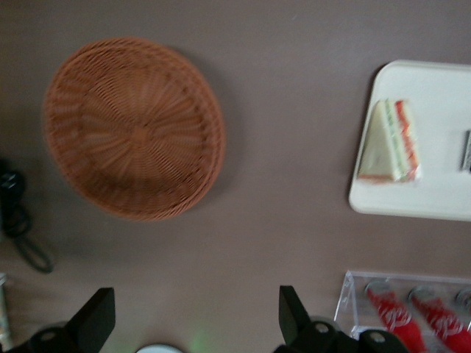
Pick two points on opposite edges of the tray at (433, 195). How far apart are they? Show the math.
True size ≈ 27.2 cm
Edge pixels: (408, 216), (420, 62)
Size in pixels = √((420 - 408)² + (216 - 62)²) = 154 px
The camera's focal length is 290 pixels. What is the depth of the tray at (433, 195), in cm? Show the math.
Distance = focal length · true size / size in pixels = 290 · 27.2 / 154 = 51.2 cm
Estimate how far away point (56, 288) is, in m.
0.614
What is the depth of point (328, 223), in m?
0.549
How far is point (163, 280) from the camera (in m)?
0.599
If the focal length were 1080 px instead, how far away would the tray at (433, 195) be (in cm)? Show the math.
Distance = focal length · true size / size in pixels = 1080 · 27.2 / 154 = 190.8 cm
